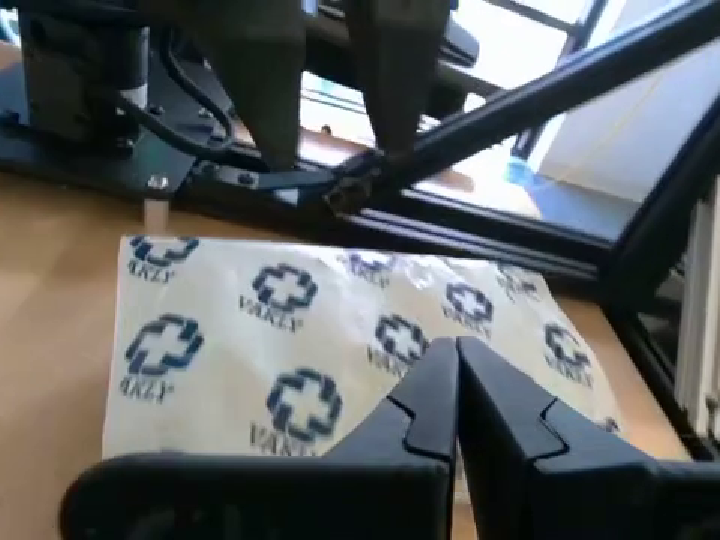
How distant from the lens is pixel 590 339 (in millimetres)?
287

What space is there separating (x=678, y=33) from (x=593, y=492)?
279 mm

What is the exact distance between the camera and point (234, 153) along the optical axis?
0.946 ft

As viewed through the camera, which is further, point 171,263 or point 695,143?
point 695,143

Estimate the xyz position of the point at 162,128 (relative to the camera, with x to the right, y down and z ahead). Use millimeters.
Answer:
(-105, -76, 267)

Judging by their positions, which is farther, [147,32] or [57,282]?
[147,32]

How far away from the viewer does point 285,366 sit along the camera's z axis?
0.494 feet

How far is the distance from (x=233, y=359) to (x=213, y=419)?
0.063 ft

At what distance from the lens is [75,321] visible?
0.20 m

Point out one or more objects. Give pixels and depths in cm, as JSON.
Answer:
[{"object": "packet", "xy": [302, 345], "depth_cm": 15.7}]

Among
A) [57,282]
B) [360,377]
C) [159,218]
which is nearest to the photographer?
[360,377]

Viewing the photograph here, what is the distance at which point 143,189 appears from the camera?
24.9cm

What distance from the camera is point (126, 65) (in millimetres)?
254

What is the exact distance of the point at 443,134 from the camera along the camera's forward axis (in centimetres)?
27.2

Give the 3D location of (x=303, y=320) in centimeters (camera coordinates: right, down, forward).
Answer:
(-1.8, 1.7, 16.3)

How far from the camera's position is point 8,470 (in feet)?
0.49

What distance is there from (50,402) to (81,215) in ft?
0.36

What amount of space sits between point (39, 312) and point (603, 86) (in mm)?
282
